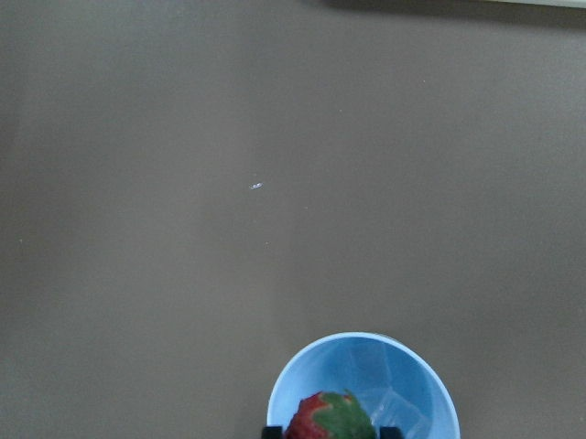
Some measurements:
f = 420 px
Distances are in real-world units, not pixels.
How far is it from the spot at (477,165) over to the spot at (345,208)? 0.08 m
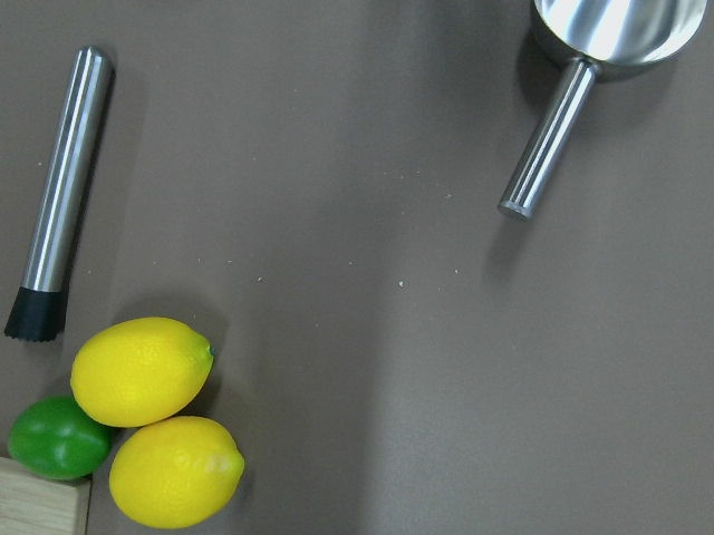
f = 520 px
How far is it from the spot at (353,409) over to the spot at (457,129)? 0.20 m
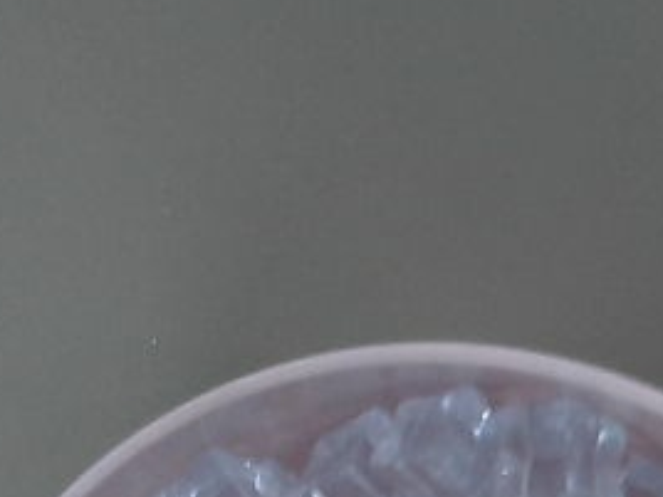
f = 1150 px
How far is it from the spot at (85,453) over to the spot at (508,367)? 0.16 m
